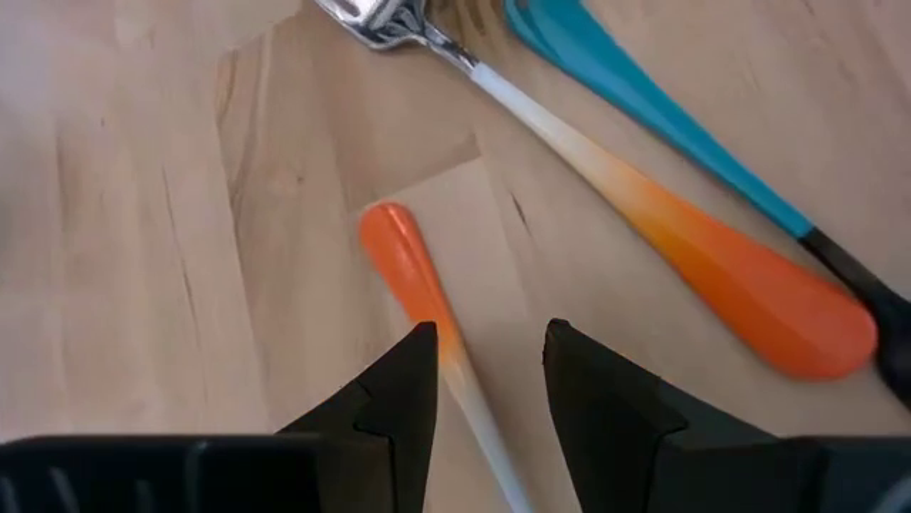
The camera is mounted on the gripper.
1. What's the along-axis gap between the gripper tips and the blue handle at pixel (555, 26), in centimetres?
4.5 cm
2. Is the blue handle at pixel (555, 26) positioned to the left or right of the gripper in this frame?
right
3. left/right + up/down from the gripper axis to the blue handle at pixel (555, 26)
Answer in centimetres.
right: 1.7 cm, up: 7.1 cm
